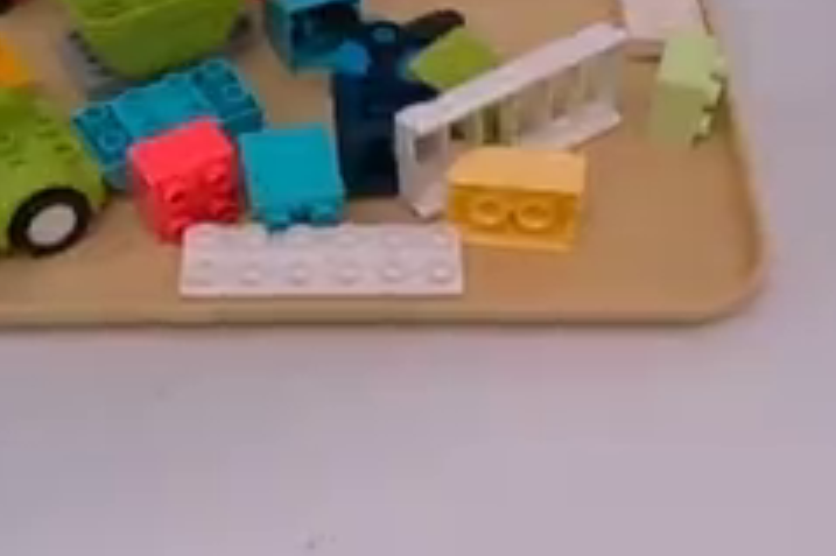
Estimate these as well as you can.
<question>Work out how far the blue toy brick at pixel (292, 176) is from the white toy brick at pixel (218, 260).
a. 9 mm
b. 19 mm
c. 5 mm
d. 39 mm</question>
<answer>d.</answer>
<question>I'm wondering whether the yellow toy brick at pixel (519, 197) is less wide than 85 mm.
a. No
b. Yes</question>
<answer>b.</answer>
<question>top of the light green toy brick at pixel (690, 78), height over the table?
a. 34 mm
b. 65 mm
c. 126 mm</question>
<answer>a.</answer>
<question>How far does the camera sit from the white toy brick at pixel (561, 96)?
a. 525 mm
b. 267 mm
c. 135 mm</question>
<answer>a.</answer>
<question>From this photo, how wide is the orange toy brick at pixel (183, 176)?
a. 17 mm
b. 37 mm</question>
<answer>b.</answer>
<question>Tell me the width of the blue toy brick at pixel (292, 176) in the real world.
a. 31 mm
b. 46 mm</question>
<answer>a.</answer>
